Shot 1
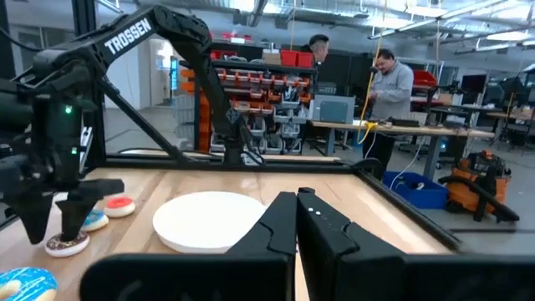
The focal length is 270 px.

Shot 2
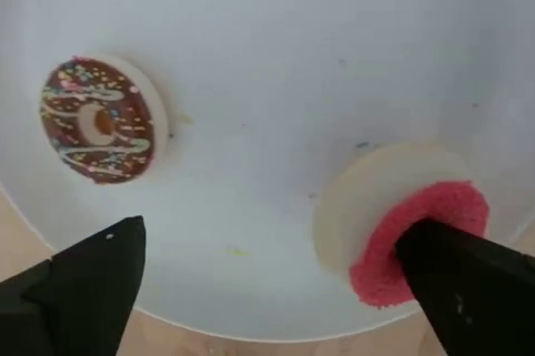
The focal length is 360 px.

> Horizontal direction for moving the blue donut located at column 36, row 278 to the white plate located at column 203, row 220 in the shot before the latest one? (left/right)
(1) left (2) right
2
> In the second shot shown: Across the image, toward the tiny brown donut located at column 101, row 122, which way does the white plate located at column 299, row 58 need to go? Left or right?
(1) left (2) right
1
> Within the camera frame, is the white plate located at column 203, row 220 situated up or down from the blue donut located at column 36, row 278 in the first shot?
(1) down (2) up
2
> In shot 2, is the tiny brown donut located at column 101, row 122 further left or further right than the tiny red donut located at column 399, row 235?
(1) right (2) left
2
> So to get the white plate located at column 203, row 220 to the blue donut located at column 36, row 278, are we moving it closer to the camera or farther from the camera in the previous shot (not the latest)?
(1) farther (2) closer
2
